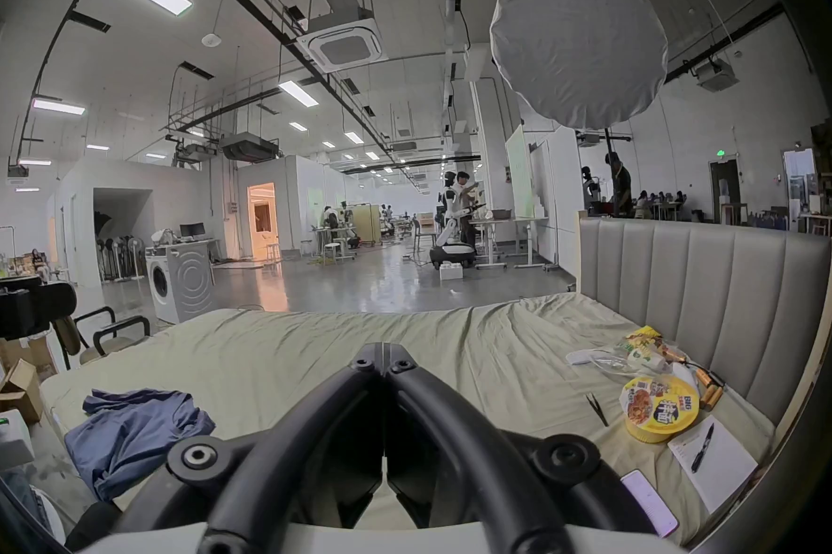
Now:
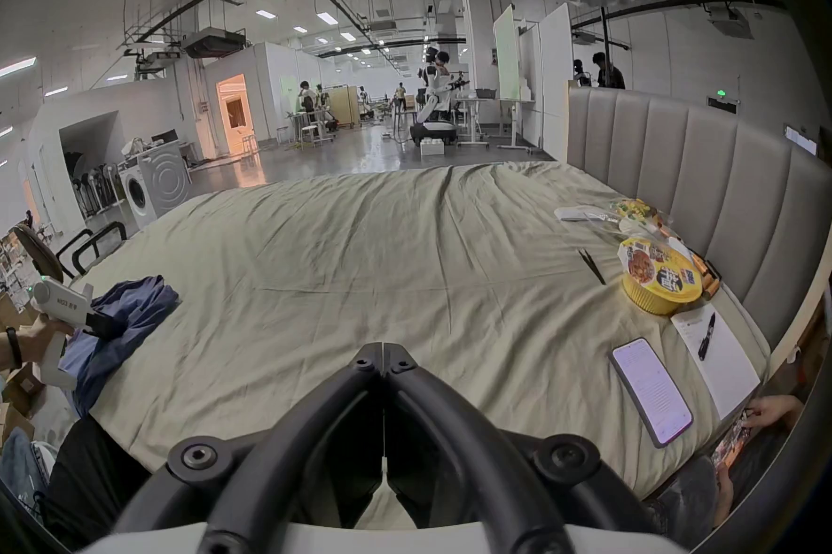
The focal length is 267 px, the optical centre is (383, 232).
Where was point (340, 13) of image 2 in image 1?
[365, 133]
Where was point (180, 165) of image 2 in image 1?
[205, 264]
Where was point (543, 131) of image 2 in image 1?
[558, 247]
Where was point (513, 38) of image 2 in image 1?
[525, 156]
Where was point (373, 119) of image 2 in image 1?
[393, 238]
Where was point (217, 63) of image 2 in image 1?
[250, 168]
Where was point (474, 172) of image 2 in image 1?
[493, 314]
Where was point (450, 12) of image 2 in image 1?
[465, 132]
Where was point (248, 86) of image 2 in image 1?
[277, 194]
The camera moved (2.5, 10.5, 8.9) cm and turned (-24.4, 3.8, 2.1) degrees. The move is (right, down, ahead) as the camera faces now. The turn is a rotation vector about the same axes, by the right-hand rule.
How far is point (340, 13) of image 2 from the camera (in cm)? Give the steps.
Same point in image 1: (365, 133)
Lens distortion: too large to triangulate
Depth by eye ≈ 567.9 cm
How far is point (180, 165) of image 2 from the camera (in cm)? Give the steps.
Same point in image 1: (205, 264)
Lens distortion: too large to triangulate
Depth by eye ≈ 225.3 cm
